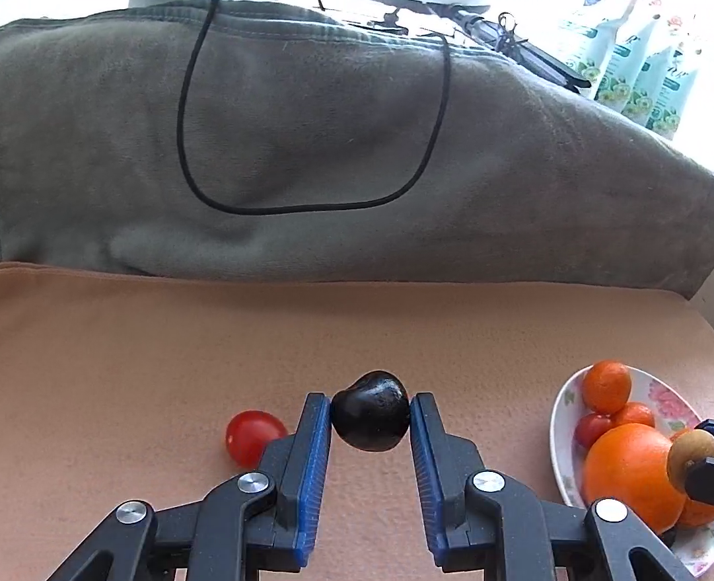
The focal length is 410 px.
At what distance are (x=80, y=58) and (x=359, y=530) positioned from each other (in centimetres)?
32.1

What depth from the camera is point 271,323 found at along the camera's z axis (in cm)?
28.0

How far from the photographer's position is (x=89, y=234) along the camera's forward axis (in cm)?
25.9

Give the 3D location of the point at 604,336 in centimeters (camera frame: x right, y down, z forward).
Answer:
(24.0, 4.4, 34.0)

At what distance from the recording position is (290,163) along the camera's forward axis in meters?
0.24

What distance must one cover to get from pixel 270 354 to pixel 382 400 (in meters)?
0.16

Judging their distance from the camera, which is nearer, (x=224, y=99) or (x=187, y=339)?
(x=224, y=99)

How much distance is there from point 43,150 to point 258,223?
17.1 centimetres

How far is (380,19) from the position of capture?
53.8 cm

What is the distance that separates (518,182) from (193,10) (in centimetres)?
24.6

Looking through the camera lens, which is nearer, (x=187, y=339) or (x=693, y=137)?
(x=187, y=339)

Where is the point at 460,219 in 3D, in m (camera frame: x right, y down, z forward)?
(0.072, -0.050, 0.276)

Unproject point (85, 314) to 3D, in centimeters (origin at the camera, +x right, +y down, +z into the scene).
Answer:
(-19.7, 1.6, 24.7)

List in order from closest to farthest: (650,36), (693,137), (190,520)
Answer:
(190,520) < (650,36) < (693,137)

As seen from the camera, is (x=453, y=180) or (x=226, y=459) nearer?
(x=226, y=459)

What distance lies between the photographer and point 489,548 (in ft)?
0.21

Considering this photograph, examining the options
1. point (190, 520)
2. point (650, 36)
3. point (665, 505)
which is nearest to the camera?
point (190, 520)

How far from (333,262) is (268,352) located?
7.7cm

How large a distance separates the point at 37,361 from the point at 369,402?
236mm

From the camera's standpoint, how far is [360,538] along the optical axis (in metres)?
0.18

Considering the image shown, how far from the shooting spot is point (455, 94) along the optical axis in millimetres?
240

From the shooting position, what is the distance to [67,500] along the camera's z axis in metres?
0.15

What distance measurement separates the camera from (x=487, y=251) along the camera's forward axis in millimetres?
304
